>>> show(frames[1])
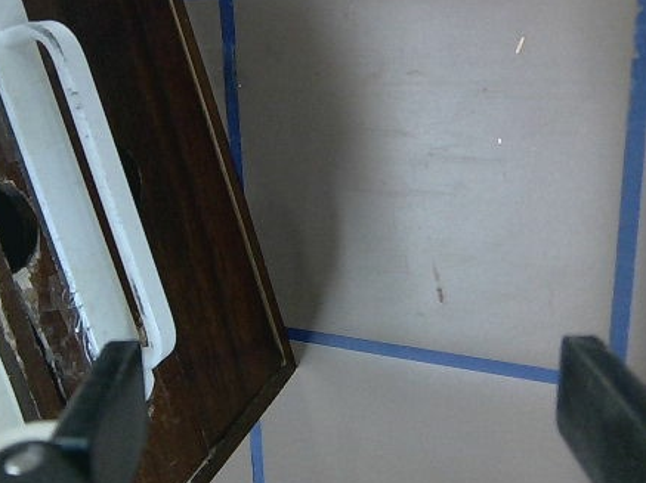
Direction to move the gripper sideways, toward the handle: left.
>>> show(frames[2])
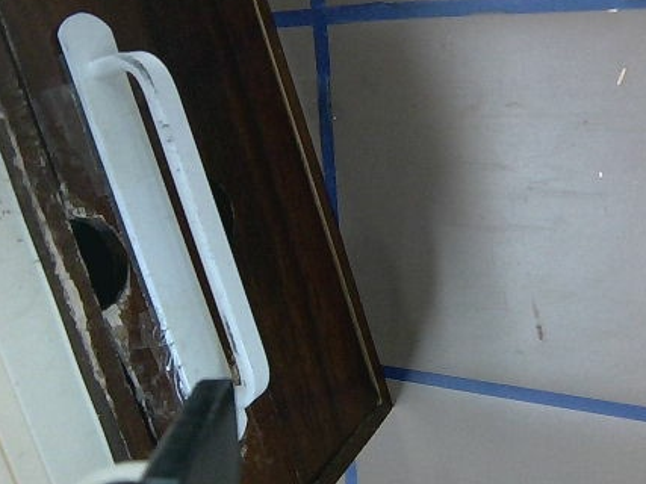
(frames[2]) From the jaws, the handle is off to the left as seen in the photo.
